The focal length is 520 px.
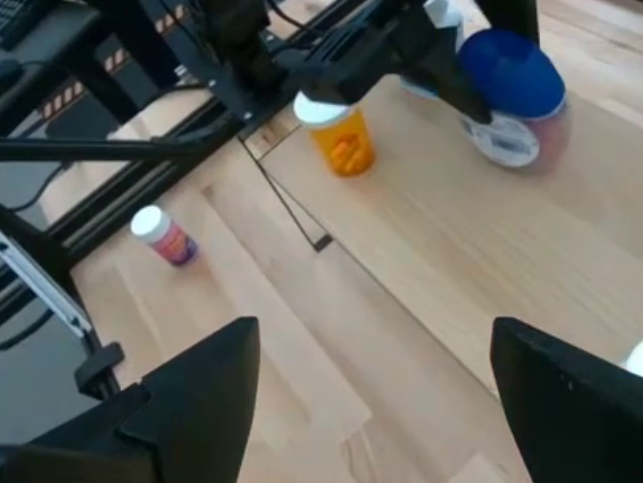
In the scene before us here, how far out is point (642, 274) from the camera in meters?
0.286

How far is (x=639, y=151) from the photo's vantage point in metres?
0.325

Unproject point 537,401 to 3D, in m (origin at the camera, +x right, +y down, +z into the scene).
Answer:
(0.037, 0.027, 0.087)

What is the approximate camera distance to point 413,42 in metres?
0.251

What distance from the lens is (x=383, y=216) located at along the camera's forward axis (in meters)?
0.368

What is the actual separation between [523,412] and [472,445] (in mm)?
352

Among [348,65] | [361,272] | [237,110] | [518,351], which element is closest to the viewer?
[518,351]

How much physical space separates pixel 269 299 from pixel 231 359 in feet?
1.528

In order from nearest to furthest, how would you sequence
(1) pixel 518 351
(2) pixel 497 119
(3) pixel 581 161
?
(1) pixel 518 351 < (2) pixel 497 119 < (3) pixel 581 161

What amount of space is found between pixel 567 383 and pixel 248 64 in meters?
0.638

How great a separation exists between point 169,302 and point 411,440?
12.33 inches

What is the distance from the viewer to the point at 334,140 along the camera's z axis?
0.366 m

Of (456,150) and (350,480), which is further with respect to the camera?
(350,480)

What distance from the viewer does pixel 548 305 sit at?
0.969 feet

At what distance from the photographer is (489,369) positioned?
29.0 cm

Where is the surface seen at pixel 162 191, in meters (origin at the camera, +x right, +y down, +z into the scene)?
(-0.210, -0.066, 0.687)

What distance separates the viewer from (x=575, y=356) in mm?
84

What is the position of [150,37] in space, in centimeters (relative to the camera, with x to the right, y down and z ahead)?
(-32.1, -38.2, 97.4)

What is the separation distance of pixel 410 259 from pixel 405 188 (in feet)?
0.194

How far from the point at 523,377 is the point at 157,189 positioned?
0.651m

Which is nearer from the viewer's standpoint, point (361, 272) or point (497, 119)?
point (497, 119)

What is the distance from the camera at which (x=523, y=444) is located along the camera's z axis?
9.2cm

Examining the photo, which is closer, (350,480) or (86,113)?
(350,480)
